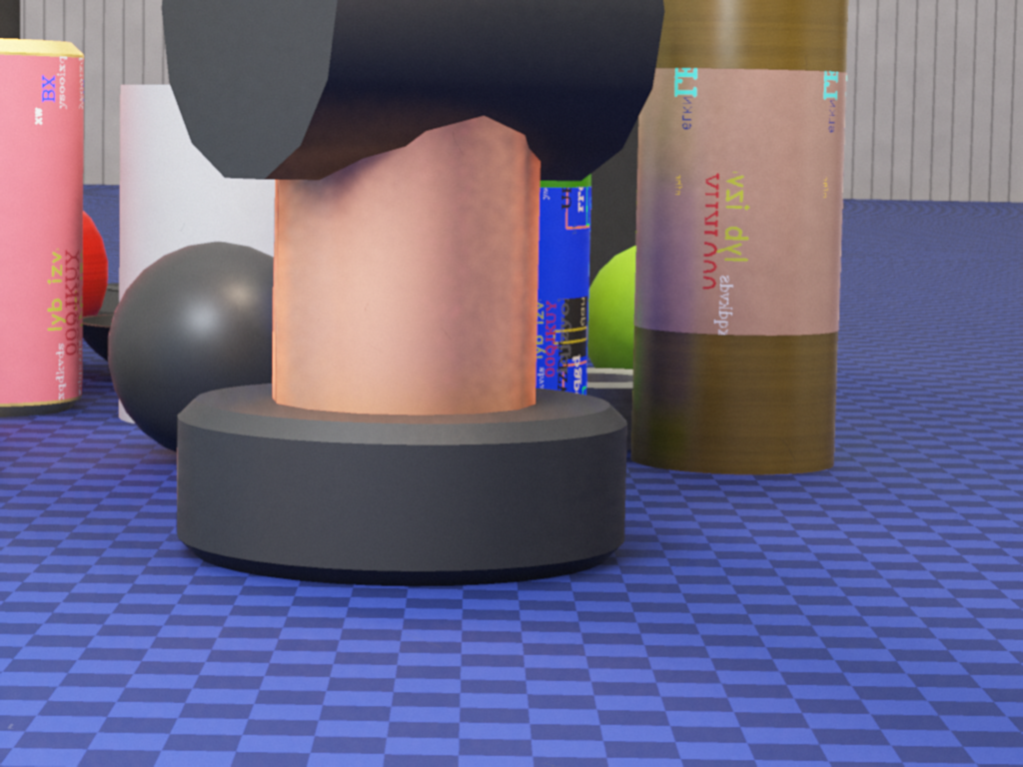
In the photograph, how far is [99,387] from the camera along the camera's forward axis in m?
0.987

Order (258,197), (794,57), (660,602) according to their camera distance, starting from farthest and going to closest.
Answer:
1. (258,197)
2. (794,57)
3. (660,602)

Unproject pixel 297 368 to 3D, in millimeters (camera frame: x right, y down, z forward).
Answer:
(-48, -3, 608)

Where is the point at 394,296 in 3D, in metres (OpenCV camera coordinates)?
(-0.026, -0.019, 0.595)

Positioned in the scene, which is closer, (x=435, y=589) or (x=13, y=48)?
(x=435, y=589)

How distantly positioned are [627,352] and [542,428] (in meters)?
0.345

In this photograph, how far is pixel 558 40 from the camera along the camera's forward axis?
0.597 meters

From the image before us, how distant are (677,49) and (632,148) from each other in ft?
1.675

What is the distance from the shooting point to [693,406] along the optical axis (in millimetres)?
781

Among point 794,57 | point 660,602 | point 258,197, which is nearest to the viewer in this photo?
point 660,602

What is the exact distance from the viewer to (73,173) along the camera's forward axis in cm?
89.7

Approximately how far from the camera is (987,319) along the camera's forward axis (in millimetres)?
1433

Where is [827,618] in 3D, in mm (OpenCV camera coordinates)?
(64, 48, 555)

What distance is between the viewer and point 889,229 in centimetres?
265.2

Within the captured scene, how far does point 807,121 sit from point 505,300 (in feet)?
0.646

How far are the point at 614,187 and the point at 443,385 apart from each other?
2.295 ft

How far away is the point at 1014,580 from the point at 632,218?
0.685 meters

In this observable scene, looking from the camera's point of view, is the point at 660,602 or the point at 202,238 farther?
the point at 202,238

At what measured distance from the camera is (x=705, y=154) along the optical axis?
0.773m

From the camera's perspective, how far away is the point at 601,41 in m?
0.603

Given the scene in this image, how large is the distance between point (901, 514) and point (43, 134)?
12.93 inches

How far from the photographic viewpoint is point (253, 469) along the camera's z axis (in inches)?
23.10

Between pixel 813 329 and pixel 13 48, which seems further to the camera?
pixel 13 48
